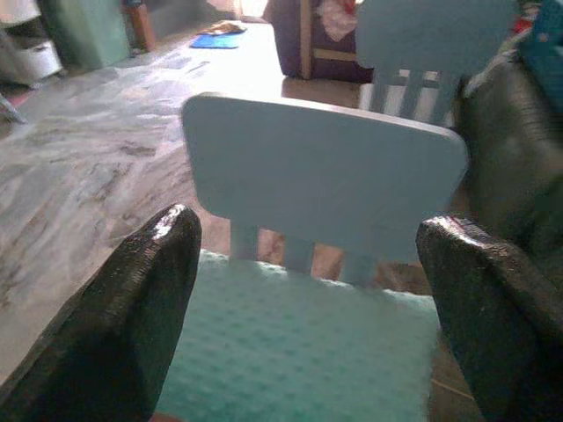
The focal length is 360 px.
Pick the nearer of the surface at <422, 130> and the surface at <453, 260>. Reply in plain English. Answer: Of the surface at <453, 260> and the surface at <422, 130>, the one nearer the lens is the surface at <453, 260>.
I need to know: is the surface at <325, 320> nearer the camera than the surface at <515, 148> is? Answer: yes
Quick one: depth of the surface at <376, 216> in centimeters? Reply in plain English. Answer: The depth of the surface at <376, 216> is 47.4 centimetres.
How much distance separates the camera from the surface at <391, 225> in centimeters? Reply in plain English. Answer: The depth of the surface at <391, 225> is 47.2 centimetres.
